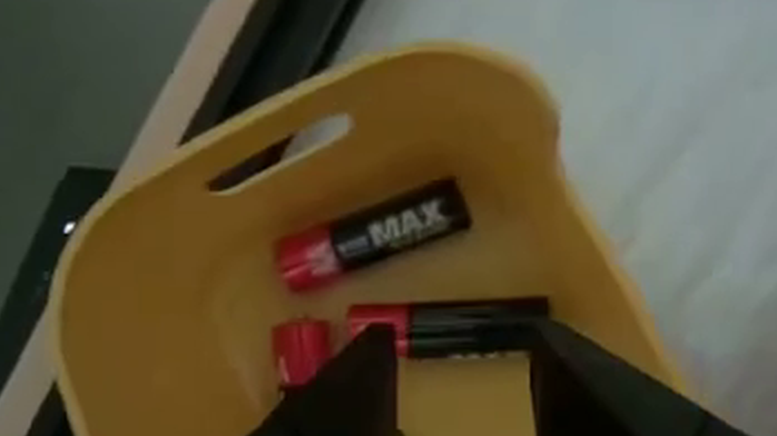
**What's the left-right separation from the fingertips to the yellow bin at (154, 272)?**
Probably 0.063 metres to the left.

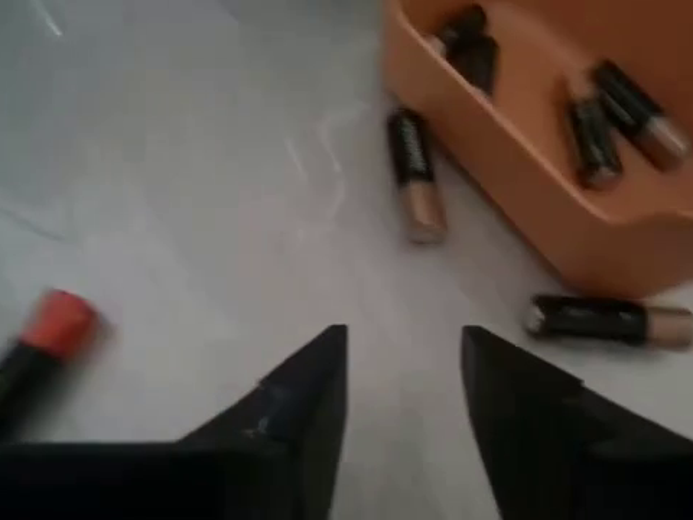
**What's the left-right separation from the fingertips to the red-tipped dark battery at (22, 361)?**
Probably 0.095 metres to the left.

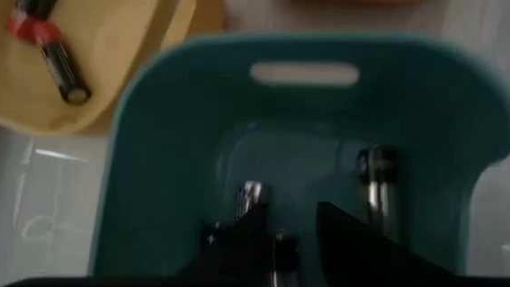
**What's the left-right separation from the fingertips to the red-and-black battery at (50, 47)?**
Probably 0.132 metres to the left.

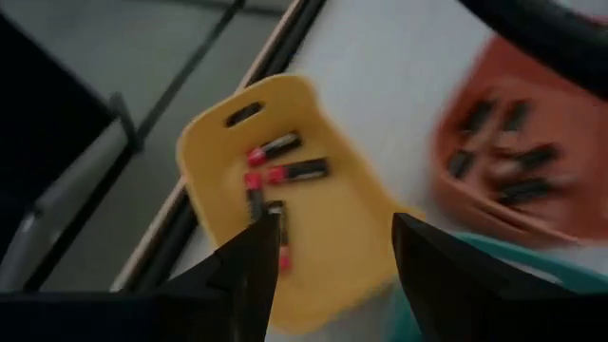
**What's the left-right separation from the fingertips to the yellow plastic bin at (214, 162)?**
Probably 0.080 metres to the left.

